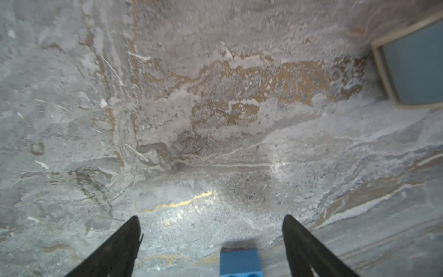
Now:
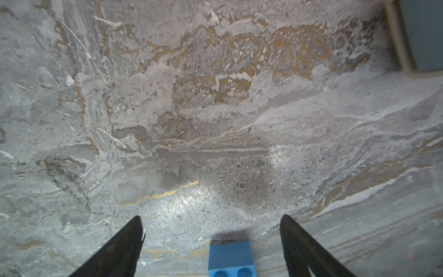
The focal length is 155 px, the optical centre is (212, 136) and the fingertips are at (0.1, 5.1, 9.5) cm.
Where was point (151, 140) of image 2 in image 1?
[170, 155]
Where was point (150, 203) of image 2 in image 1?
[167, 212]
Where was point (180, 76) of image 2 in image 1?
[198, 101]
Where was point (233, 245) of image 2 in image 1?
[242, 253]
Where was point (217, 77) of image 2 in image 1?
[229, 102]
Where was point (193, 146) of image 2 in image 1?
[208, 161]
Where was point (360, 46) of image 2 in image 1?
[353, 79]
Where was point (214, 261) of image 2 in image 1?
[224, 268]
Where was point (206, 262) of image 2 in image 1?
[217, 269]
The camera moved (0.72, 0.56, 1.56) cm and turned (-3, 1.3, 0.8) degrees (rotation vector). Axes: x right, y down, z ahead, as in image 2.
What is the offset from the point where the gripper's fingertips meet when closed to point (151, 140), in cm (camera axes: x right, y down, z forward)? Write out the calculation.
In image 1: (170, 155)
Lens distortion: small
Without the rotation = (170, 155) rotated by (3, -1.3, -0.8) degrees = (167, 148)
Shift in x = 167 - 151 = 16 px
Pixels from centre = 167 - 212 = -45 px
Depth = (focal length × move right - pixels from centre × move ahead) / shift = (155 × 0.72 - (-45) × 1.56) / 16 = (111.6 - (-70.2)) / 16 = 181.8 / 16 = 11.4 cm
Right of the camera = (x - centre x) × depth / focal length = (151 - 212) × 11.4 / 155 = -4.5 cm
Down from the camera = (y - centre y) × depth / focal length = (140 - 136) × 11.4 / 155 = 0.3 cm
From the fingertips = (right, down, depth) - fingertips = (-4.5, 0.3, 11.4) - (0.1, 5.1, 9.5) = (-4.6, -4.8, 1.9) cm
Would closing now pinch that exact spot? no
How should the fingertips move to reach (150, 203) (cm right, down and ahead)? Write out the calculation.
In image 1: (167, 212)
Lens distortion: small
Without the rotation = (167, 212) rotated by (3, -1.3, -0.8) degrees = (165, 203)
Shift in x = 165 - 150 = 15 px
Pixels from centre = 165 - 212 = -47 px
Depth = (focal length × move right - pixels from centre × move ahead) / shift = (155 × 0.72 - (-47) × 1.56) / 15 = (111.6 - (-73.32)) / 15 = 184.92 / 15 = 12.3 cm
Right of the camera ≈ -4.9 cm
Down from the camera ≈ 5.0 cm
From the fingertips = (right, down, depth) - fingertips = (-4.9, 5.0, 12.3) - (0.1, 5.1, 9.5) = (-5.0, -0.1, 2.8) cm
Would closing now pinch that exact spot? no
